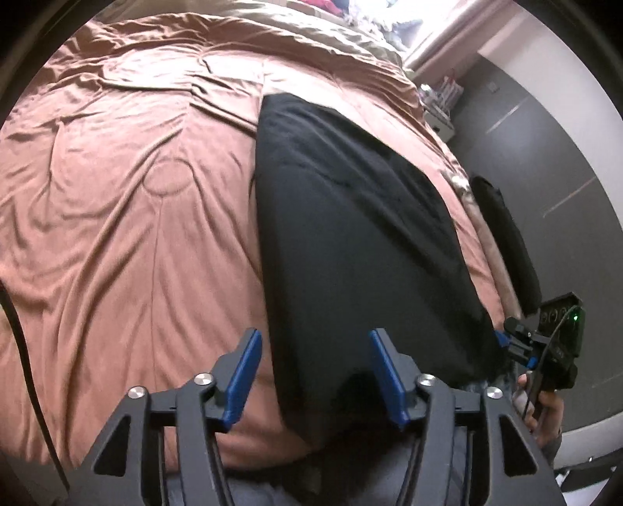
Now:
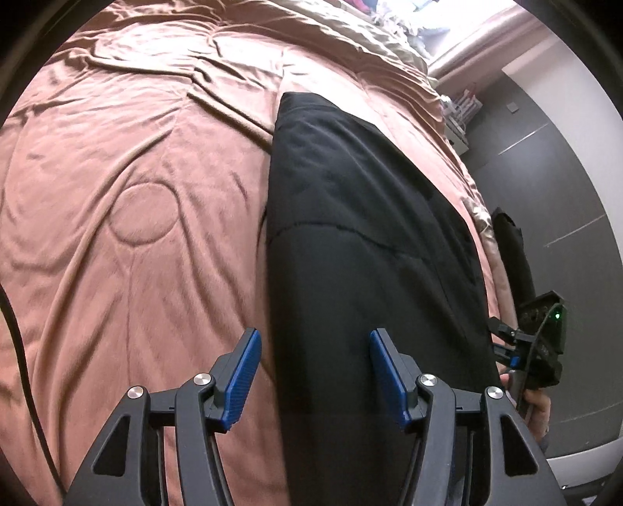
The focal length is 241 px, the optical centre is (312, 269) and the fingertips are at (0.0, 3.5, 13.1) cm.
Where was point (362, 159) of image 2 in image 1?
[331, 139]
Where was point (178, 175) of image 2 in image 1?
[191, 155]
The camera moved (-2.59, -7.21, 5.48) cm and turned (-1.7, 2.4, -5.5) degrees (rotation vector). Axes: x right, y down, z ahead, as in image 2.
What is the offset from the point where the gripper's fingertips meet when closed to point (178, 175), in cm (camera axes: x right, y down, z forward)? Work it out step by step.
Same point in image 1: (191, 155)
Lens distortion: too large to triangulate
Depth by eye ~ 15.5 cm
Right of the camera ~ -10.3 cm
Down from the camera ~ -7.3 cm
Offset = (right, down, depth) - fingertips = (-10.3, -7.3, 15.5) - (0.0, 3.5, 13.1) = (-10.3, -10.8, 2.4) cm
Between the fingers? no
